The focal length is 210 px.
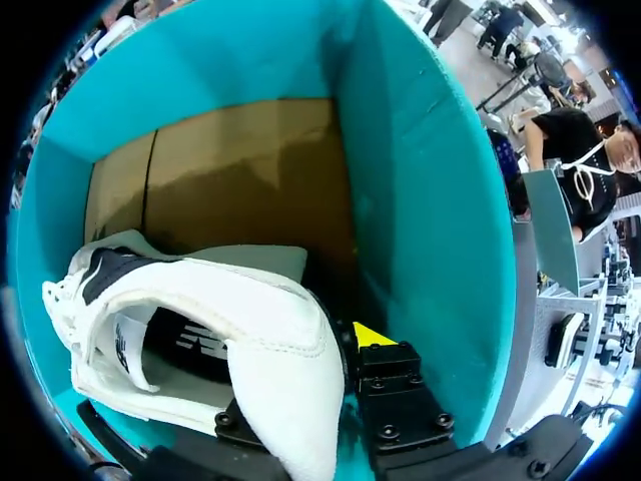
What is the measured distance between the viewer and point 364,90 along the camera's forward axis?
115 millimetres

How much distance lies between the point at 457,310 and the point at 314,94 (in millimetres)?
222

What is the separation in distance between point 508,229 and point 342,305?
145mm

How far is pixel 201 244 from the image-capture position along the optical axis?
15.6cm

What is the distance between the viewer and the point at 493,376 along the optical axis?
0.139ft

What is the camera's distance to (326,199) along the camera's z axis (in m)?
0.17

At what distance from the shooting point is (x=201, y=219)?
157 millimetres

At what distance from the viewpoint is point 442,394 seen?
0.07 m

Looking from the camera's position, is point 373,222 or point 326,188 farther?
point 326,188

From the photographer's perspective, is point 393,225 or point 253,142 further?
point 253,142

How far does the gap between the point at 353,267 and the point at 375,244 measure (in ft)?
0.14

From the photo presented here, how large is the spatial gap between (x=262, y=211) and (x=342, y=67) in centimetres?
15.5

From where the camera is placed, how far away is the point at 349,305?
0.570 feet

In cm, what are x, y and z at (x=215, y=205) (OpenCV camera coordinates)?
(-10.4, -3.5, 16.0)

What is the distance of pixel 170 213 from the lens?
5.97 inches

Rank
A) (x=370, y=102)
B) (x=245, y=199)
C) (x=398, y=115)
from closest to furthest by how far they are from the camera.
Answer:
(x=398, y=115)
(x=370, y=102)
(x=245, y=199)

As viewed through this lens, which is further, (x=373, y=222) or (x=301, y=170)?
(x=301, y=170)

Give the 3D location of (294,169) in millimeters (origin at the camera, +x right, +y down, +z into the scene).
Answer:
(-35, -66, 173)

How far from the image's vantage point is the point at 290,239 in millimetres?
169

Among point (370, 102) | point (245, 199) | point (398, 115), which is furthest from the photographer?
point (245, 199)

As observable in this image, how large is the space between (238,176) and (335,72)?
13.3 centimetres

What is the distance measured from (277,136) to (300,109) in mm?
40

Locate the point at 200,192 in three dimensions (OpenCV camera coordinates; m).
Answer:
(-0.121, -0.048, 0.158)
